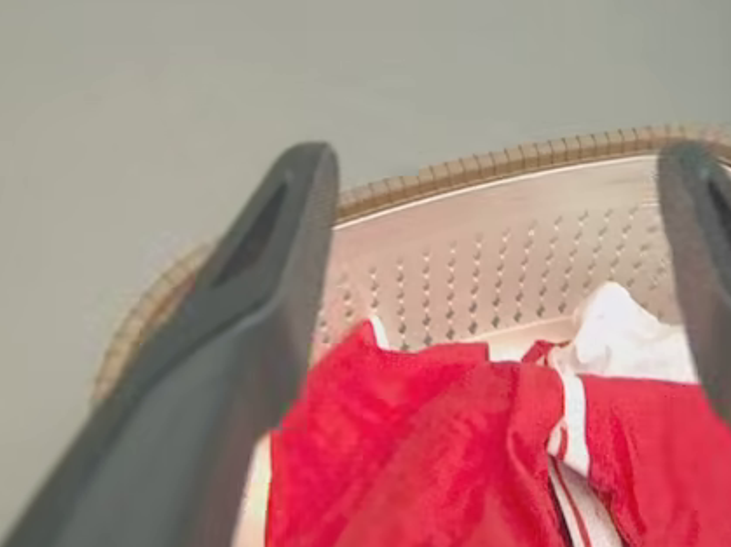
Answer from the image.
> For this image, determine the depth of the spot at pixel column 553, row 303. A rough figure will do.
Approx. 43 centimeters.
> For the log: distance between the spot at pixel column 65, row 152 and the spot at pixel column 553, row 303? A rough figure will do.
Approx. 31 centimeters.
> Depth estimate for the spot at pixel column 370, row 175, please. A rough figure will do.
Approx. 53 centimeters.
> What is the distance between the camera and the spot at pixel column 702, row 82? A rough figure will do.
Approx. 55 centimeters.
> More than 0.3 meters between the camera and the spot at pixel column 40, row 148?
Yes.
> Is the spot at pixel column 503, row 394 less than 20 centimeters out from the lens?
No.
